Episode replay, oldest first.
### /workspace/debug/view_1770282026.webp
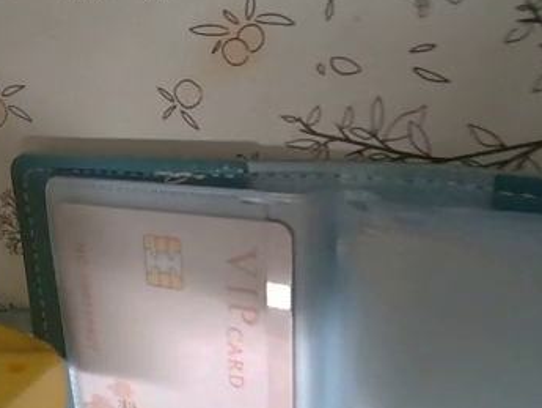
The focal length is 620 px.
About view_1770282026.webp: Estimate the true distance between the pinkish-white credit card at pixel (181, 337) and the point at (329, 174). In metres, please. 0.045 metres.
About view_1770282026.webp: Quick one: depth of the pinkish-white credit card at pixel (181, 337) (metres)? 0.125 metres.
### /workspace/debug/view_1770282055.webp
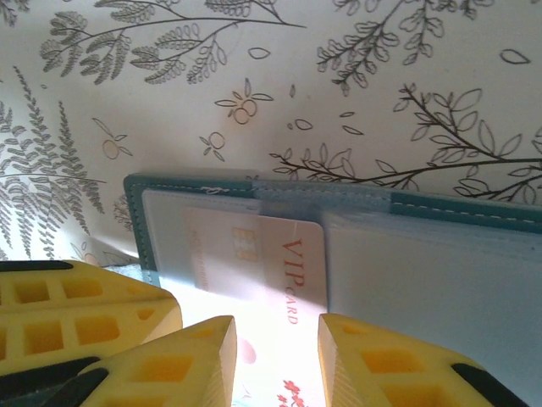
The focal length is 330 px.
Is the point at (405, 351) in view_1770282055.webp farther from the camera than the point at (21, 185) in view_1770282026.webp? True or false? False.
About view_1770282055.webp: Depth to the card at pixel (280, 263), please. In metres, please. 0.107 metres.
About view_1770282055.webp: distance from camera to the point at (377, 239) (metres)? 0.091 metres.
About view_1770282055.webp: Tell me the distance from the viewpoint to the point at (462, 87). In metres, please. 0.075 metres.
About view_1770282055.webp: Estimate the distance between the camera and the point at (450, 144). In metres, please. 0.080 metres.
